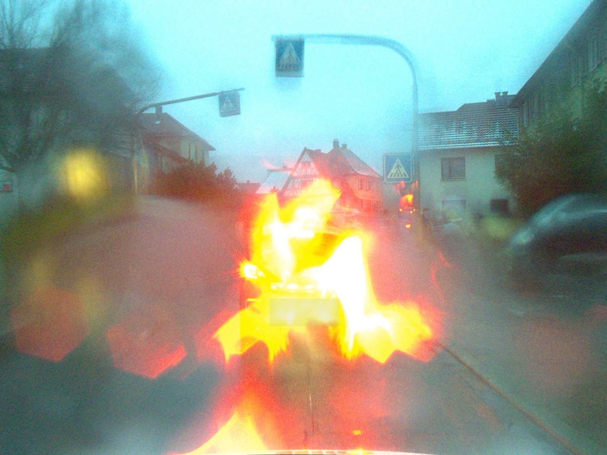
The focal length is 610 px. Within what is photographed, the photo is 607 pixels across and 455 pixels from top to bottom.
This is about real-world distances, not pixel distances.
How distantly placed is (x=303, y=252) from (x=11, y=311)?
546 centimetres

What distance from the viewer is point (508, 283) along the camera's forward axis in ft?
44.6

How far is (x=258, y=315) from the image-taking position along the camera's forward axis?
23.6ft

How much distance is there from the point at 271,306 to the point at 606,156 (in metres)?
17.0

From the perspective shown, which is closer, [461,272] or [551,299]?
[551,299]

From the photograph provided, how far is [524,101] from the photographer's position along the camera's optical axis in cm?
3371

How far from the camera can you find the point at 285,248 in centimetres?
728

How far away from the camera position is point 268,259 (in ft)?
23.9

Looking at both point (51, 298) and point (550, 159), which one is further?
point (550, 159)

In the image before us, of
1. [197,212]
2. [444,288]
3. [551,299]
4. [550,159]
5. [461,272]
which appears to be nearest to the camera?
[551,299]

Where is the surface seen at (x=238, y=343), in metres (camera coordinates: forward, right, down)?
(7.06, -0.76, 1.28)

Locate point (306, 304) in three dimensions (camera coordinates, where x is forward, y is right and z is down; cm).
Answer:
(714, 4, 86)

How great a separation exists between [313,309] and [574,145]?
13.7 meters

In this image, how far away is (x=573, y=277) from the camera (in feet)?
39.9

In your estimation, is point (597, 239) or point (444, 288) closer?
point (597, 239)

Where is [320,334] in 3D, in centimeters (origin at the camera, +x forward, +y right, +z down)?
(710, 19, 119)

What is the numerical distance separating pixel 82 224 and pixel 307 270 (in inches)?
1015

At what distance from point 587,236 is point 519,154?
27.8 ft

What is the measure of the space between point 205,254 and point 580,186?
15785 mm

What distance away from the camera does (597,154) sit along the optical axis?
18.0 m

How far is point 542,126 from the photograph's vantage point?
58.1 feet

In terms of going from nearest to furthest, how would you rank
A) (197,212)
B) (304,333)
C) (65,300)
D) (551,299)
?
(304,333) → (551,299) → (65,300) → (197,212)

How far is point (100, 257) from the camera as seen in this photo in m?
14.9
